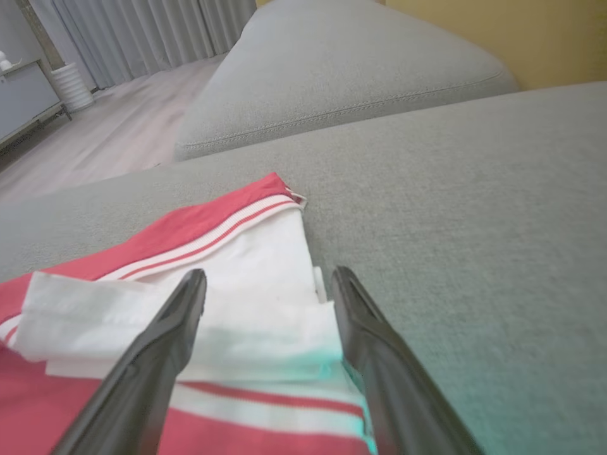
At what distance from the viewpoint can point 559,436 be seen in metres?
0.100

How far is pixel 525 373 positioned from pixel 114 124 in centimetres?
247.3

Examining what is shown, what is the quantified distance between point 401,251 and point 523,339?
0.062 meters

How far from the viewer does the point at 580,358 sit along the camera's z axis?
0.117m

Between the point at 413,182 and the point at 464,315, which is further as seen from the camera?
the point at 413,182

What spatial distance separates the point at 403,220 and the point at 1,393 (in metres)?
0.220

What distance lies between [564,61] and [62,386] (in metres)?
0.612

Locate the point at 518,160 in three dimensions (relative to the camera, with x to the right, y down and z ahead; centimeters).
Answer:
(13.5, -4.2, 21.5)

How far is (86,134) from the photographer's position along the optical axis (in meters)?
2.013

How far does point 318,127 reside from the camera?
486 millimetres

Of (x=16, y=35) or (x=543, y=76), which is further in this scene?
(x=16, y=35)

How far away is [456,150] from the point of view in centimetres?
23.8

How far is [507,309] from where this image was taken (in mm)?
134

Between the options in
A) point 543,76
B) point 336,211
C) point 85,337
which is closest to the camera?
point 85,337

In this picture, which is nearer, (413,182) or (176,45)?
(413,182)

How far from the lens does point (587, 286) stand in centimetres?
13.8

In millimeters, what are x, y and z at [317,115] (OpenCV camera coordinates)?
(19, -165, 481)

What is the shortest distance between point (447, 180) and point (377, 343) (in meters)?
0.160

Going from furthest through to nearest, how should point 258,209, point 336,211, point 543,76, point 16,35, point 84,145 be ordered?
point 16,35, point 84,145, point 543,76, point 336,211, point 258,209

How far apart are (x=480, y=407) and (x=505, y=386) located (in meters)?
0.012

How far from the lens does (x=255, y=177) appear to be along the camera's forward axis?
25.6 centimetres

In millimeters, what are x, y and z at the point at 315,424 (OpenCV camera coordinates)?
(4, 65, 98)

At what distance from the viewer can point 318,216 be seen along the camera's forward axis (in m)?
0.198
